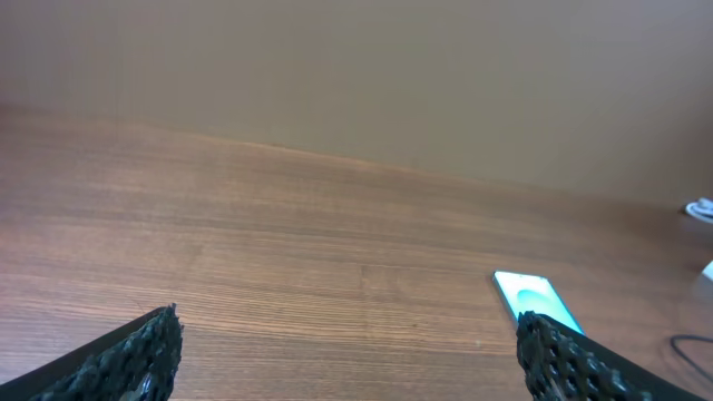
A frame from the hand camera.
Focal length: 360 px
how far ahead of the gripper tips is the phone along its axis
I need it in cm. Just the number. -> 24.1
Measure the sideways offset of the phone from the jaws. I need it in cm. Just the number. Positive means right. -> 18.9
